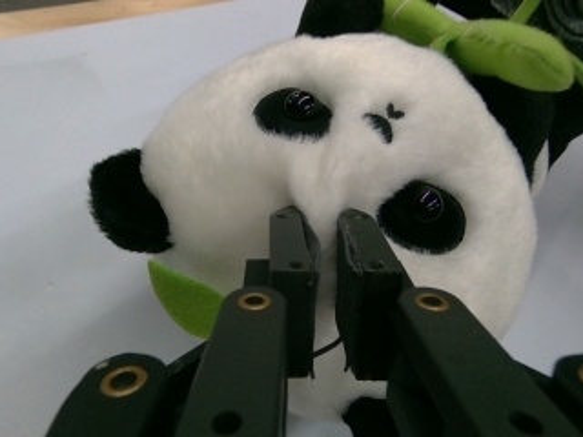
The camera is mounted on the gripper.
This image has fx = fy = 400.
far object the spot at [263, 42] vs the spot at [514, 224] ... The spot at [263, 42].
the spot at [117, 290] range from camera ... 172 mm.
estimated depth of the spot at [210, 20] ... 350 mm.
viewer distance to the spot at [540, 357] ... 207 mm.
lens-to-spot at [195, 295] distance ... 114 mm.
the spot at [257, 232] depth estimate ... 107 mm.
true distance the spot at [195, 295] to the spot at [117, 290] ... 76 mm.
